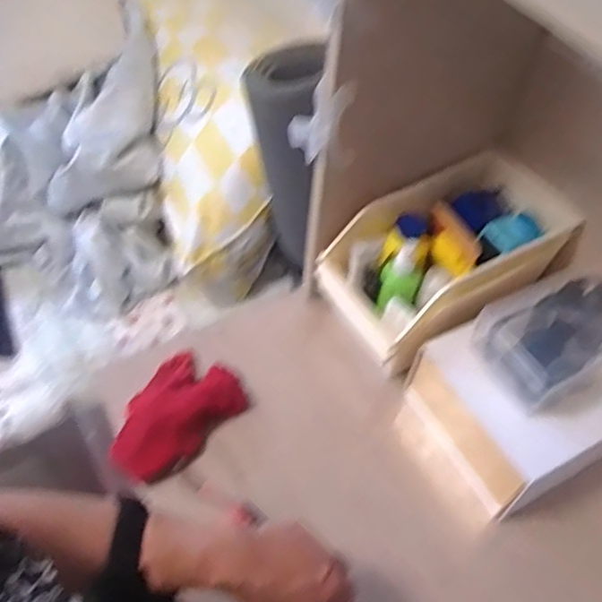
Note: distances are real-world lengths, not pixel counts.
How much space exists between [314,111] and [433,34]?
143mm

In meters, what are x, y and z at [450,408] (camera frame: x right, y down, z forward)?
(0.173, 0.125, 0.691)

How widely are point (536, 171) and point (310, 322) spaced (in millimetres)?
344

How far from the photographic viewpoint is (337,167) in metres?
0.658

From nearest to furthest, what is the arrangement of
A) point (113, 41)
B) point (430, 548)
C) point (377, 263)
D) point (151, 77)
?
point (430, 548) < point (377, 263) < point (151, 77) < point (113, 41)

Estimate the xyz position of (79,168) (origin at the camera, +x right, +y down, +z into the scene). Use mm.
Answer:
(-411, -245, 1107)

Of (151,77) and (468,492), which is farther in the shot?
(151,77)

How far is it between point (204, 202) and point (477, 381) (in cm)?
59.2

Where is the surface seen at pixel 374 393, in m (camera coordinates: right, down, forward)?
(0.094, 0.118, 0.759)

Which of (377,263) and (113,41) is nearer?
(377,263)

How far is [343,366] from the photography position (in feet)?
2.538

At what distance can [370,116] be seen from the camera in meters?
0.631

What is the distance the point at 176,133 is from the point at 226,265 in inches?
10.27

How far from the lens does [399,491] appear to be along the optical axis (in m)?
0.695

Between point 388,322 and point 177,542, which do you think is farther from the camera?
point 388,322

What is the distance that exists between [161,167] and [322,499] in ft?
2.371

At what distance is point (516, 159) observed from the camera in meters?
0.758

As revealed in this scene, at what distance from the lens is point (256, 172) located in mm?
1002

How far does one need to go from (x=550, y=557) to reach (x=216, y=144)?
794mm

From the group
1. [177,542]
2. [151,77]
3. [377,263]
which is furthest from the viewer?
[151,77]

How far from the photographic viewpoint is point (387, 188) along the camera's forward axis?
2.385 ft

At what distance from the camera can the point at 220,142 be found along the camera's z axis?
1.030 m

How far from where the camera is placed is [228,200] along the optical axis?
1.033 m
